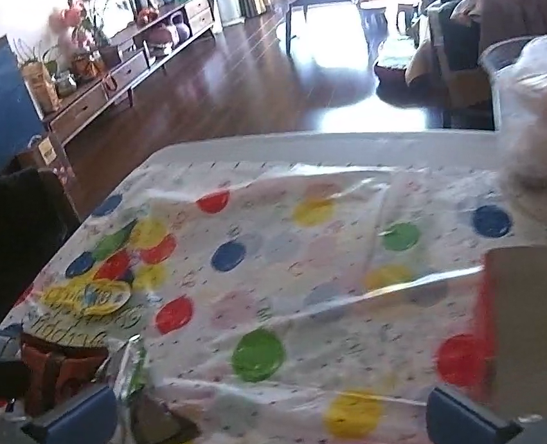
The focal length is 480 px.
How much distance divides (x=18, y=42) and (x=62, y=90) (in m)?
0.456

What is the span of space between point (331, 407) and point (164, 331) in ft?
0.598

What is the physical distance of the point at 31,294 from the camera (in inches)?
20.79

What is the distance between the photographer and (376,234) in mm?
488

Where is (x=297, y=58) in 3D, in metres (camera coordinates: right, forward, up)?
(0.178, 3.514, 1.255)

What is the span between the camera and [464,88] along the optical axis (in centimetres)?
187.6

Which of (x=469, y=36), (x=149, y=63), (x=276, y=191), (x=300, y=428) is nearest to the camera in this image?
(x=300, y=428)

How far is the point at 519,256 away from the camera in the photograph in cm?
28.4

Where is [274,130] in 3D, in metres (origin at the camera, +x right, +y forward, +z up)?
(0.003, 2.568, 0.495)

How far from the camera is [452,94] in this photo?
1927 millimetres

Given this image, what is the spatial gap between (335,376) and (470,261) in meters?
0.177

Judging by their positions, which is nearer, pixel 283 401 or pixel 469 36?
pixel 283 401

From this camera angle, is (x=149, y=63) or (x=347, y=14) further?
(x=347, y=14)

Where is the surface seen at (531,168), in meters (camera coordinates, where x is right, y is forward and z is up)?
(0.278, 0.466, 0.065)

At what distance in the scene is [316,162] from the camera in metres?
0.627

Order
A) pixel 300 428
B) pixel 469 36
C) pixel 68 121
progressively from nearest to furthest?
pixel 300 428, pixel 469 36, pixel 68 121

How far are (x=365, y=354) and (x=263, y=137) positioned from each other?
428mm

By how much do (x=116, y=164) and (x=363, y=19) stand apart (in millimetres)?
2279

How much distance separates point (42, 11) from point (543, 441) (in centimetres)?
341.3

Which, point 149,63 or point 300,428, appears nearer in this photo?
point 300,428

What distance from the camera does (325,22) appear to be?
3.738 meters

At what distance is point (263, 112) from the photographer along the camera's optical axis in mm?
2791

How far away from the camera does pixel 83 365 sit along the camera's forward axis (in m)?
0.347
